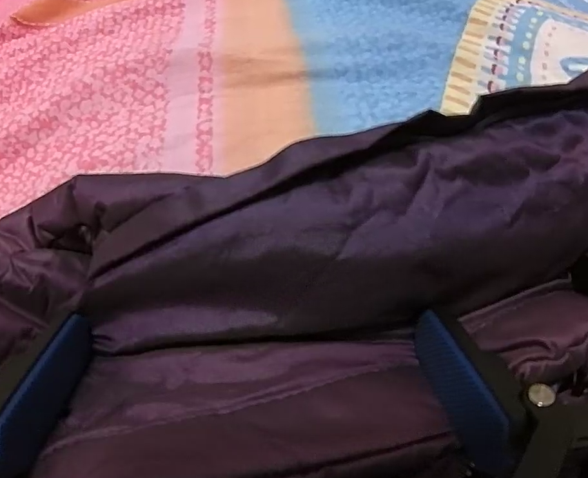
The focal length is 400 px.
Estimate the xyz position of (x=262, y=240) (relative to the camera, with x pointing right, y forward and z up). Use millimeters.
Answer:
(-7, 91, 0)

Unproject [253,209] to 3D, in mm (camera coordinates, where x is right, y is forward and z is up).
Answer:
(-9, 93, 7)

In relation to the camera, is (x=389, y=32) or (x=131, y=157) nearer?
(x=131, y=157)

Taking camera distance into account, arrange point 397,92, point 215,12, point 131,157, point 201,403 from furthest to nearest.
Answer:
1. point 215,12
2. point 397,92
3. point 131,157
4. point 201,403

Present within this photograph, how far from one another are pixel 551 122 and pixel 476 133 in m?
0.03

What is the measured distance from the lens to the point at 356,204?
9.4cm

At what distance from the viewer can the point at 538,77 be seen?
6.97 inches

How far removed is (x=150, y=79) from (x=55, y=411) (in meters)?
0.16

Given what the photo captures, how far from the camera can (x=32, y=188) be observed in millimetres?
141

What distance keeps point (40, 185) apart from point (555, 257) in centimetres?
19.3

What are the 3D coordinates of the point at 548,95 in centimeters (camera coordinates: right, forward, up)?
(8.7, 10.7, 4.5)

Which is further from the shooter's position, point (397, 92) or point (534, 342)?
point (397, 92)

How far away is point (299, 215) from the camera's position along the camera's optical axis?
0.09 m

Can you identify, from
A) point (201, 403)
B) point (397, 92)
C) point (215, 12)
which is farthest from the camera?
point (215, 12)

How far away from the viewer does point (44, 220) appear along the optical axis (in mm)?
105

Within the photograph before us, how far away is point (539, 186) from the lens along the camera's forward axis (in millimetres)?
98

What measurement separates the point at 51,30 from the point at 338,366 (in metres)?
0.28

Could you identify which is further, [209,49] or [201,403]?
[209,49]

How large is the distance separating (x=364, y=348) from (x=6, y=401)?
0.268 ft

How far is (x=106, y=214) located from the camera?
102mm

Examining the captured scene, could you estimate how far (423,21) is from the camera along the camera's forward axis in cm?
20.1

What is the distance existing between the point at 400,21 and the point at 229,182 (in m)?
0.17

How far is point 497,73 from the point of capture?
0.18 m
